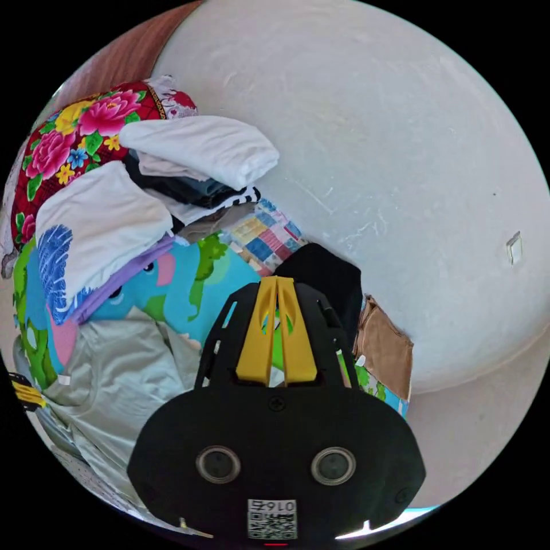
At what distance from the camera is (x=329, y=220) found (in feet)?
2.288

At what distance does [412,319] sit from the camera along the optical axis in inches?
29.00

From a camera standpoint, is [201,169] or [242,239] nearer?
[201,169]

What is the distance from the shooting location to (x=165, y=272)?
1.336 feet

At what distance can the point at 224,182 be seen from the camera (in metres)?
0.336

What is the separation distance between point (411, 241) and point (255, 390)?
0.795 meters

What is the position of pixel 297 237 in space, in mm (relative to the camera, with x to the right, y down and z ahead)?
(104, -211, 789)

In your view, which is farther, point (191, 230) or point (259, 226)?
point (259, 226)

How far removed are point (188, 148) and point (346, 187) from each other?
58.4cm

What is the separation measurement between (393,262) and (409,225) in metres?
0.196

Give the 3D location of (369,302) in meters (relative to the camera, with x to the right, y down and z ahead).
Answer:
(0.511, 0.125, 0.797)

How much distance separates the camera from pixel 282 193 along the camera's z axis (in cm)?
72.5

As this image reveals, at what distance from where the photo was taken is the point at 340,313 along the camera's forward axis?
509mm

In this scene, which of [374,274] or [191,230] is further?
[374,274]

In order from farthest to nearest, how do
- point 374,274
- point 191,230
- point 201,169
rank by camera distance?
point 374,274 → point 191,230 → point 201,169

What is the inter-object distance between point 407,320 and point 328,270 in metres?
0.642

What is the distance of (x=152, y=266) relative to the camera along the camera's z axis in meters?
0.393

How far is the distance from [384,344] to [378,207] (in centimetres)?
67.2

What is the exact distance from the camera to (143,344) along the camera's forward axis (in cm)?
29.1

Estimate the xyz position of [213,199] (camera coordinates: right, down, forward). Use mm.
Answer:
(-196, -246, 441)

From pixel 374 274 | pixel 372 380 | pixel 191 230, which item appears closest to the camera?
pixel 191 230

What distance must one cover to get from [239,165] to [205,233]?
0.262m

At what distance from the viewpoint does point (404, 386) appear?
0.597 m
